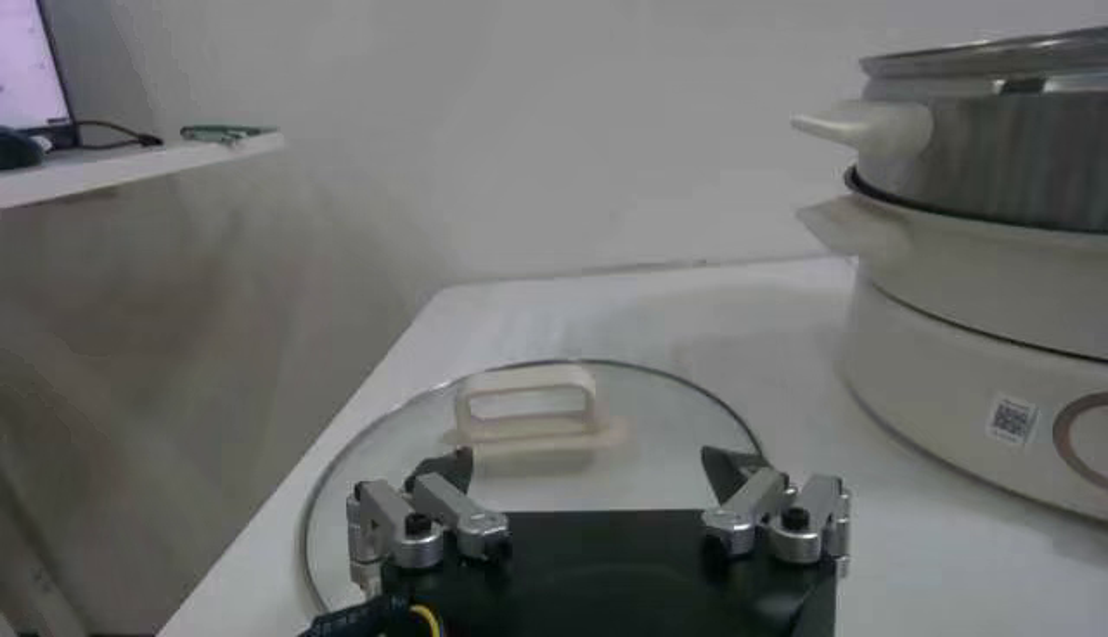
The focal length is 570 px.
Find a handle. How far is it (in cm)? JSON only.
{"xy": [887, 128], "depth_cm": 28.0}
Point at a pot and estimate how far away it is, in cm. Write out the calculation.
Position in the image: (975, 125)
Edges: (950, 47), (950, 213)
Size in pixels = 213 − 47 = 166 px
True size ≈ 7.6 cm
Distance from the camera = focal length × true size / size in pixels = 570 × 7.6 / 166 = 26.1 cm
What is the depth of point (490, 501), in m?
0.33
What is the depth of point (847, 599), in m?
0.26
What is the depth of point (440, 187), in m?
0.69
